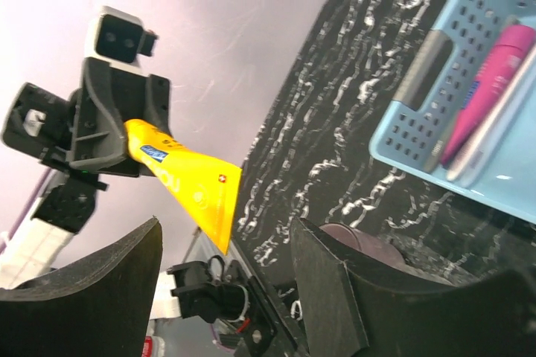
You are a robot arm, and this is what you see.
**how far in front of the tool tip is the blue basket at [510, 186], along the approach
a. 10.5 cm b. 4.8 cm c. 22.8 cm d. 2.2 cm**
a.

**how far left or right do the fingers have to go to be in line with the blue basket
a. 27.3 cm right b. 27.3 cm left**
a.

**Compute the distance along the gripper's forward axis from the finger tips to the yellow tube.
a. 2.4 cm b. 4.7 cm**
a.

